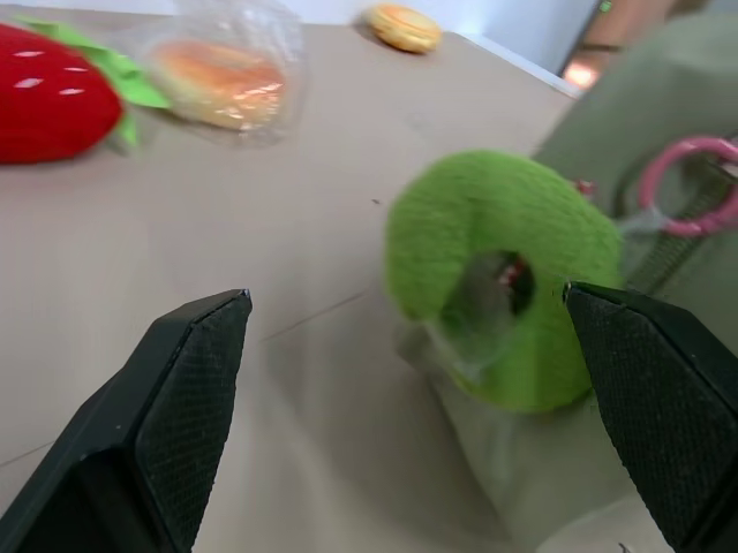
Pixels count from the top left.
Query: Could you tell me how far apart the surface at x=318, y=486 and the surface at x=61, y=112 really are? A rough figure will do.
Result: approx. 219 millimeters
Query: At what distance from the camera does the surface at x=74, y=90 appear? A rough figure will do.
Result: approx. 226 millimeters
Query: What is the distance between the camera and the surface at x=127, y=495? A rough figure will do.
Result: approx. 58 millimeters
Query: I'm trying to tell which is farther from the camera, the surface at x=318, y=486 or the surface at x=649, y=358.
Result: the surface at x=318, y=486
Query: If you measured straight from the surface at x=74, y=90 to the surface at x=685, y=251 with a ruler, what would you get? A rough figure will do.
Result: approx. 270 millimeters
